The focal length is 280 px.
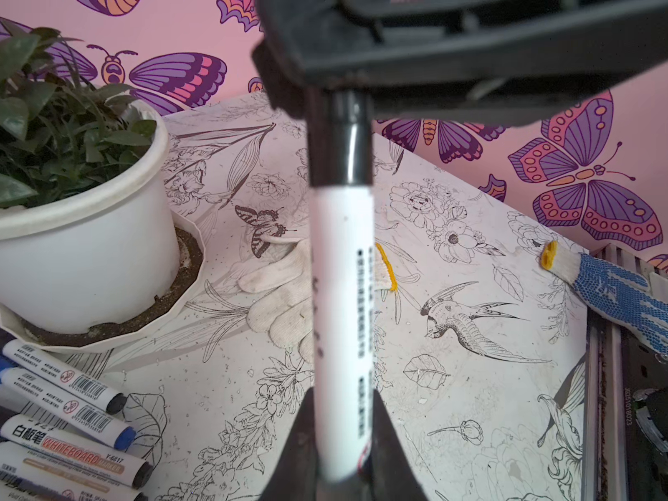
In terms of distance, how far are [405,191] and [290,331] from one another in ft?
1.02

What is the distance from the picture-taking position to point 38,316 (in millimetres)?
224

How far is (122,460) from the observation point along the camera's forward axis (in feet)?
0.65

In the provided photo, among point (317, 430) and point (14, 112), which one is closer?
point (317, 430)

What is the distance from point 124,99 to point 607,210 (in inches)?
26.76

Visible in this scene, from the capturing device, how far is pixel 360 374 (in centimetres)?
6.2

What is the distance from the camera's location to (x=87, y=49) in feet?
1.26

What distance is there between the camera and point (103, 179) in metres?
0.19

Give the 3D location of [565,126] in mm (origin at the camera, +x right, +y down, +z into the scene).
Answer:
(376, -188, 441)

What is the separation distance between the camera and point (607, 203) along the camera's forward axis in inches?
18.09

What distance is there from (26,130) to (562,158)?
0.64 meters

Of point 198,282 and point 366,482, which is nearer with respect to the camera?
point 366,482

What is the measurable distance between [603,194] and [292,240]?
20.53 inches

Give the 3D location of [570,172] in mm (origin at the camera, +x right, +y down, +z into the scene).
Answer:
(407, -126, 468)

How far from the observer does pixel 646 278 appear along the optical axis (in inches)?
17.39

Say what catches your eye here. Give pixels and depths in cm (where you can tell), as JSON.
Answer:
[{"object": "white pen", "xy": [341, 304]}, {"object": "blue-dotted glove", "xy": [633, 299], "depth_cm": 39.6}, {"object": "black pen cap", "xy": [341, 148], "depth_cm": 5.1}]

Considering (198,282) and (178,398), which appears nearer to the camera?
(178,398)

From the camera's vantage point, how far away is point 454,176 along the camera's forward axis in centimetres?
54.2
